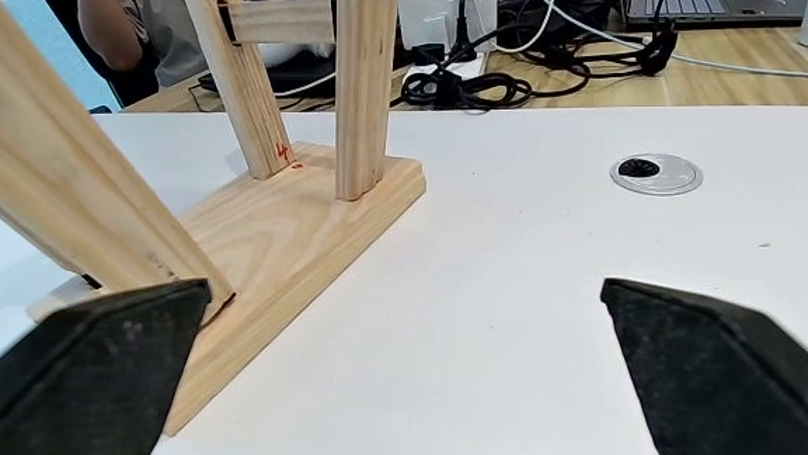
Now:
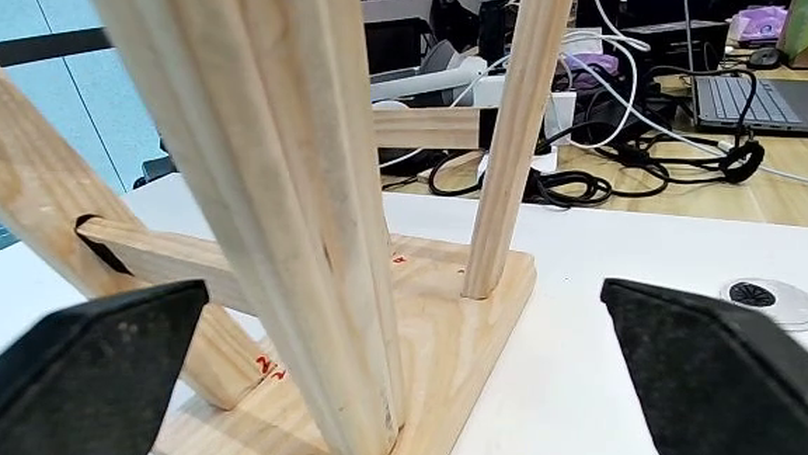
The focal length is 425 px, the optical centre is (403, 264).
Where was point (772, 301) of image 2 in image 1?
[656, 171]
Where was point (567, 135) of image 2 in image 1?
[492, 39]
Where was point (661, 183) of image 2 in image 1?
[581, 80]
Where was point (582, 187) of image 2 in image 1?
[503, 90]
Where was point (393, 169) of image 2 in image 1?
[319, 89]
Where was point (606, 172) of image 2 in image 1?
[532, 76]
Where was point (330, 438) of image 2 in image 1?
hidden
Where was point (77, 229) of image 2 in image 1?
out of view
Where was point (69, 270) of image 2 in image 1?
out of view
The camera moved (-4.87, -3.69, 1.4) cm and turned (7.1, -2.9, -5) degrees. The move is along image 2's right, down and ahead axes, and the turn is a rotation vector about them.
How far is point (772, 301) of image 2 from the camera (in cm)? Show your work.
Same point in image 1: (656, 171)
Lens distortion: small
Corrected for the turn = (656, 171) rotated by (-7.1, 2.9, 5) degrees = (687, 246)
Shift in x = 687 − 772 = -85 px
Pixels from centre = 687 − 403 = 284 px
Depth = (focal length × move right − pixels from centre × move ahead) ÷ shift = (425 × (-4.87) − 284 × 1.4) ÷ (-85) = (-2069.75 − 397.6) ÷ (-85) = -2467.35 ÷ (-85) = 29.0 cm
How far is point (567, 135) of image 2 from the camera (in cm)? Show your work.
Same point in image 1: (492, 39)
Lens distortion: small
Corrected for the turn = (492, 39) rotated by (-7.1, 2.9, 5) degrees = (526, 109)
Shift in x = 526 − 567 = -41 px
Pixels from centre = 526 − 403 = 123 px
Depth = (focal length × move right − pixels from centre × move ahead) ÷ shift = (425 × (-4.87) − 123 × 1.4) ÷ (-41) = (-2069.75 − 172.2) ÷ (-41) = -2241.95 ÷ (-41) = 54.7 cm
